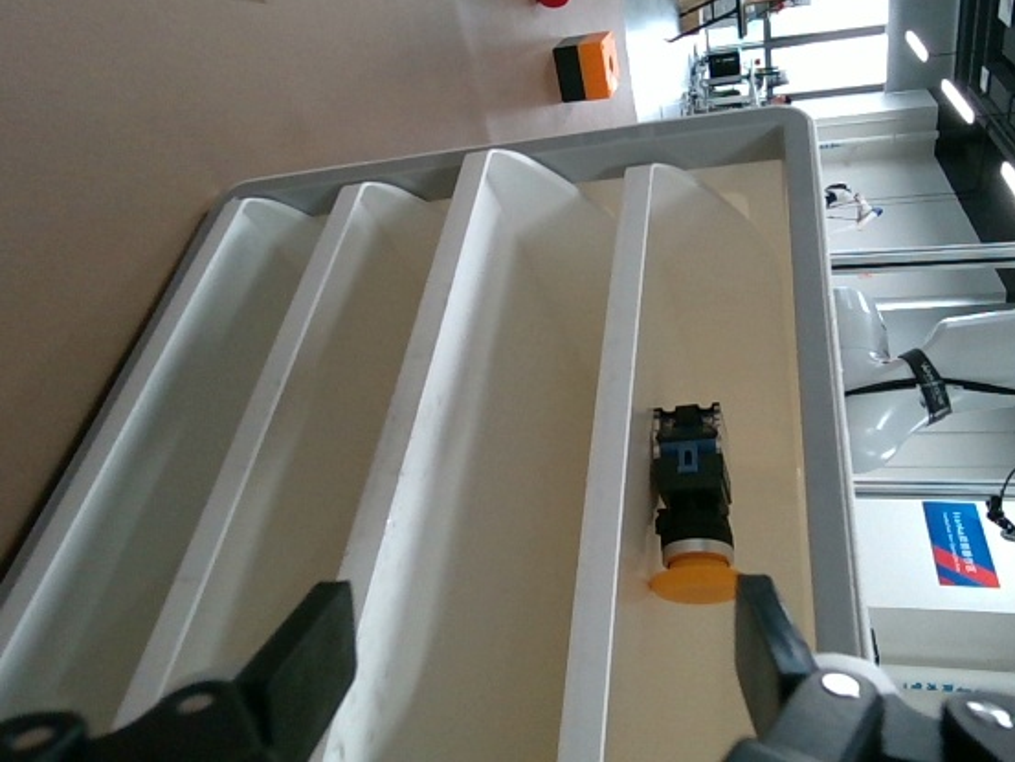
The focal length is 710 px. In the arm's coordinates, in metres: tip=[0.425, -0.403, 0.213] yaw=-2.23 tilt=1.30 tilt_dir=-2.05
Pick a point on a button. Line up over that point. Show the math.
Button: at (694, 516)
Spot straight below the gripper: left of the image
Gap right in the image: about 0.101 m
Gap up in the image: about 0.001 m
Image right, in the arm's axes = (cos(yaw), sin(yaw)) = (cos(-2.23), sin(-2.23)) = (-0.612, -0.790)
Image up, in the arm's axes = (-sin(yaw), cos(yaw)) = (0.790, -0.612)
Move = gap right * image right + gap up * image up = 0.101 * (-0.612, -0.790) + 0.001 * (0.790, -0.612) = (-0.061, -0.080) m
Target = tip + move = (0.425, -0.403) + (-0.061, -0.080) = (0.364, -0.483) m
Distance to move = sqrt((-0.061)^2 + (-0.080)^2) = 0.101 m
Lined up to begin with (within 0.02 m)? 0.101 >= 0.02, so no
